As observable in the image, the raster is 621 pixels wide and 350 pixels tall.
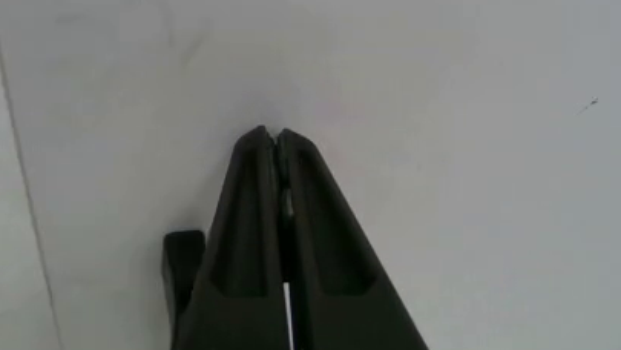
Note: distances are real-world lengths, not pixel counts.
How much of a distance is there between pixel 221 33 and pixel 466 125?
0.078 meters

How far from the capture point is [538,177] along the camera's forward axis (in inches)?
7.09

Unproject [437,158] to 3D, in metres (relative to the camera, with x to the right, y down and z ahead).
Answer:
(0.037, -0.005, 0.154)

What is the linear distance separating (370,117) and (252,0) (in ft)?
0.146

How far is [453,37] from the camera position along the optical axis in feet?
0.421

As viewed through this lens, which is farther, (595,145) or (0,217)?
(0,217)

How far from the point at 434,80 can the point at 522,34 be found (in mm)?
28

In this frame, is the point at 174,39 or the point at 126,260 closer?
the point at 174,39

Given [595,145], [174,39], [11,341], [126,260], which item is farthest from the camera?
[11,341]

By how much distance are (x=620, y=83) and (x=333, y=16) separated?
107 mm

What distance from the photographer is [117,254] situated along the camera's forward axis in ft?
0.430

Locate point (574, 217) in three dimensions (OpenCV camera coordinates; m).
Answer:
(0.099, 0.016, 0.206)

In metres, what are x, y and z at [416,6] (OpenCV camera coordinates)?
(0.024, -0.039, 0.120)

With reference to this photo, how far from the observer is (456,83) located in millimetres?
137

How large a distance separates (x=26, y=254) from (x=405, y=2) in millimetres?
898

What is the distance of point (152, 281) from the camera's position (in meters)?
0.141

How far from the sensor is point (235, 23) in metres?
0.105

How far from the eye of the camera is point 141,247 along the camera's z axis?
5.18 inches

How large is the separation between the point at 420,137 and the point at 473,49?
26 millimetres

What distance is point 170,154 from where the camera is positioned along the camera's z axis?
117 millimetres

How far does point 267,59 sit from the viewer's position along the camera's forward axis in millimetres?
111

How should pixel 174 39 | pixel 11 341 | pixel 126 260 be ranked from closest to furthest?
pixel 174 39, pixel 126 260, pixel 11 341

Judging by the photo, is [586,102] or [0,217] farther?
[0,217]
